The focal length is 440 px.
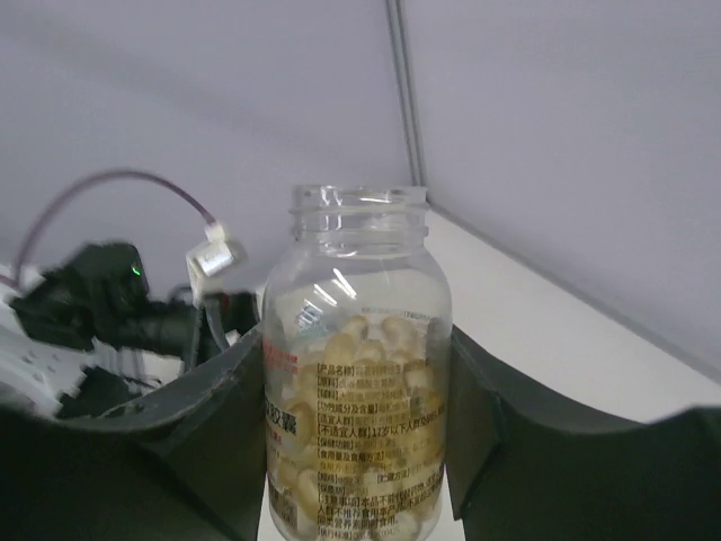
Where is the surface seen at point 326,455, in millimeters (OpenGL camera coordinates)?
(-8, -42, -102)

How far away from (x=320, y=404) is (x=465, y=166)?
89.9 cm

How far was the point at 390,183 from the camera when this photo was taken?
1.071 meters

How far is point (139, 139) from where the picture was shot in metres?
0.772

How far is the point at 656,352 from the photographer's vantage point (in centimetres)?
62.1

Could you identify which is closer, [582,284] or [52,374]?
[52,374]

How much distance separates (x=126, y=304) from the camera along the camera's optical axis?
1.443 feet

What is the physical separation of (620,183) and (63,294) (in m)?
0.705

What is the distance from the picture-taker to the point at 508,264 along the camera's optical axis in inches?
33.04

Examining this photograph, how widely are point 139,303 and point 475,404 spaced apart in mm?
435

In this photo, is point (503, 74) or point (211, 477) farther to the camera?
point (503, 74)

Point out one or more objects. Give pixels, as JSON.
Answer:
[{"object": "clear uncapped bottle", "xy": [358, 373]}]

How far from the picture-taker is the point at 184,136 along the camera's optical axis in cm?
80.7

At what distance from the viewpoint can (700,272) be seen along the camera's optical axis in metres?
0.560

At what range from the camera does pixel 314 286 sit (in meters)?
0.102

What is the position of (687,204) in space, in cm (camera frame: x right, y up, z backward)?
(40.4, 8.6, -53.8)

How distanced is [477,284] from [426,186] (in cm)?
40.5

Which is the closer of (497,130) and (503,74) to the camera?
(503,74)
